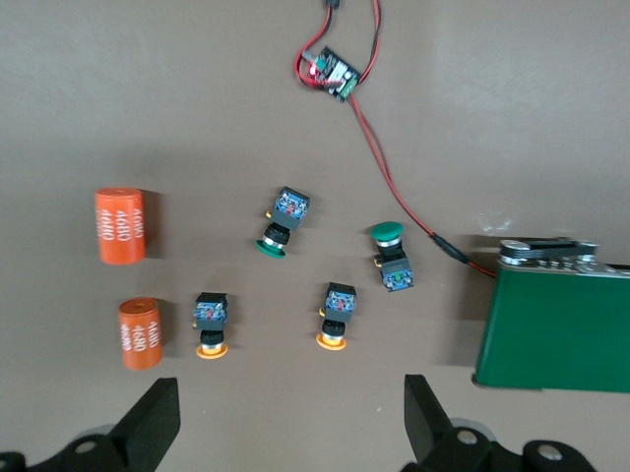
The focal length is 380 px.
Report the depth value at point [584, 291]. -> around 41.6 centimetres
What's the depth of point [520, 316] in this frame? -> around 42.7 centimetres
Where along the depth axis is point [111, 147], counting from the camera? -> around 43.5 centimetres
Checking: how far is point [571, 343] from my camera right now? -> around 43.5 centimetres
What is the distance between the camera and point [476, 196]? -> around 45.4 centimetres
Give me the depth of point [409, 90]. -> around 41.7 centimetres
